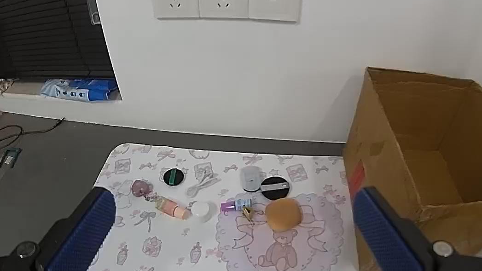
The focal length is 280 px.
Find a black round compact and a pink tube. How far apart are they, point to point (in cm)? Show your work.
Black round compact: at (275, 187), depth ≈ 53.5 cm
Pink tube: at (173, 207), depth ≈ 51.0 cm
Gap across the image ≈ 20.1 cm
Depth gap = 53.5 - 51.0 = 2.5 cm
Total distance = sqrt(gap across the image^2 + depth gap^2) = sqrt(20.1^2 + 2.5^2) = 20.3 cm
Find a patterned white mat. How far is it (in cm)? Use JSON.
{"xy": [182, 262], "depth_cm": 42.1}
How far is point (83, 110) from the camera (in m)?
0.69
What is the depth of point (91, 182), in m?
0.55
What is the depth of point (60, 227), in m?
0.07
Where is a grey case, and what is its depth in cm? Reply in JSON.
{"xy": [252, 177], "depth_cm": 56.1}
